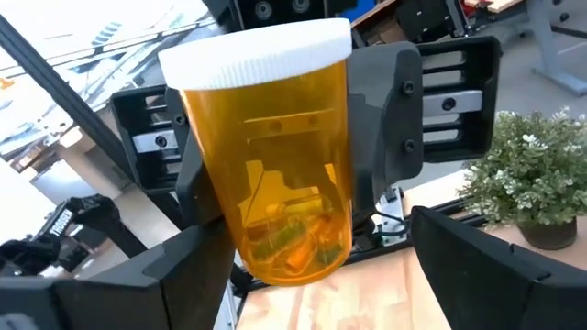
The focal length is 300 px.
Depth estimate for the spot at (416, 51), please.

Approximately 0.117 meters.

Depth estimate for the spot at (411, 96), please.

Approximately 0.122 meters.

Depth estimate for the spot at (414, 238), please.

Approximately 0.104 meters.

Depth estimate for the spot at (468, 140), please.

Approximately 0.148 meters.

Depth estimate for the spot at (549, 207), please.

Approximately 0.355 meters.

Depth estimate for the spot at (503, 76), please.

Approximately 2.620 meters.

